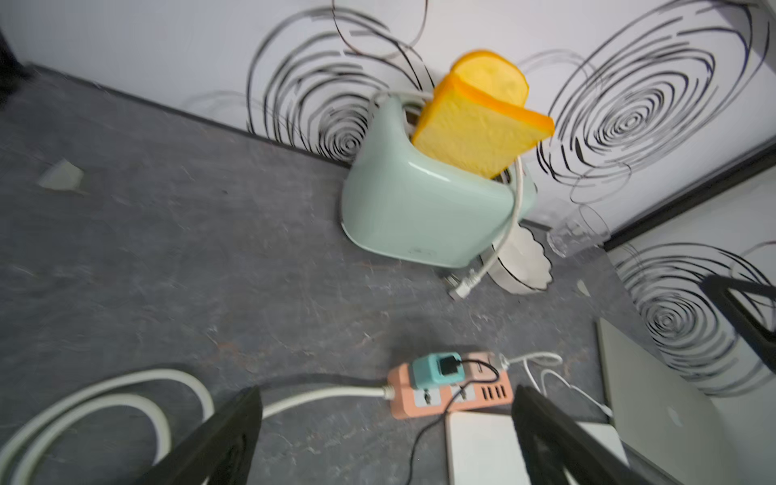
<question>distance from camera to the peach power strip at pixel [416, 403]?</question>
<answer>approx. 28.7 centimeters</answer>
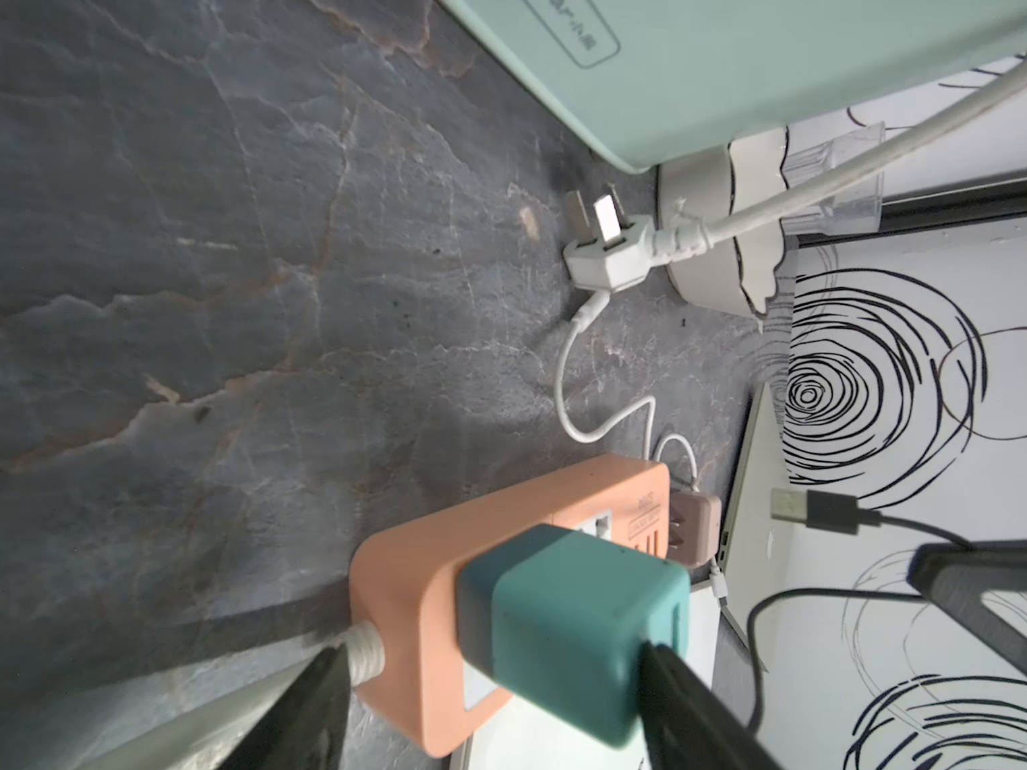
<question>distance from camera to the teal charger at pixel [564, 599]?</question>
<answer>approx. 9.9 centimeters</answer>
